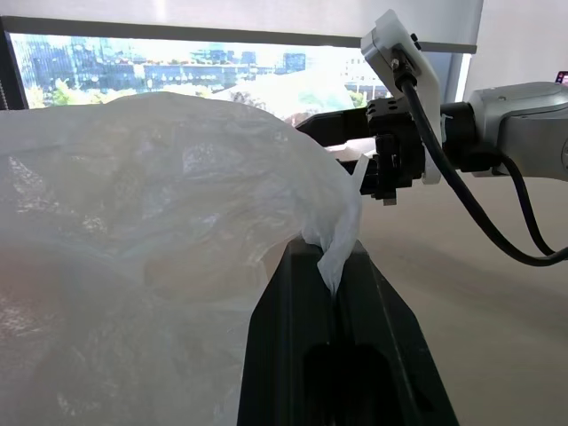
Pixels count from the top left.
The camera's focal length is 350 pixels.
### How far is the spot at pixel (319, 213) from me, looking through this camera?
1) 14.6 centimetres
2) 8.6 centimetres
2

### Which is nearer to us in this shot, the spot at pixel (319, 17) or the spot at pixel (398, 311)?
1) the spot at pixel (398, 311)
2) the spot at pixel (319, 17)
1

### Depth of the spot at pixel (395, 182) minus depth of the spot at pixel (244, 267)?
1) 10.8 centimetres
2) 21.6 centimetres
1

### Which is nearer to the camera, would you say: the spot at pixel (148, 205) or the spot at pixel (370, 270)?
1) the spot at pixel (148, 205)
2) the spot at pixel (370, 270)
2

### I'd like to know the distance between the spot at pixel (395, 182) and the spot at pixel (398, 311).
1) 25.7 centimetres
2) 17.0 centimetres
2

### Can you estimate how far the spot at pixel (148, 205) is from the spot at pixel (319, 17)?
1) 25.4 centimetres
2) 13.0 centimetres
3) 96.6 centimetres
4) 49.5 centimetres
3

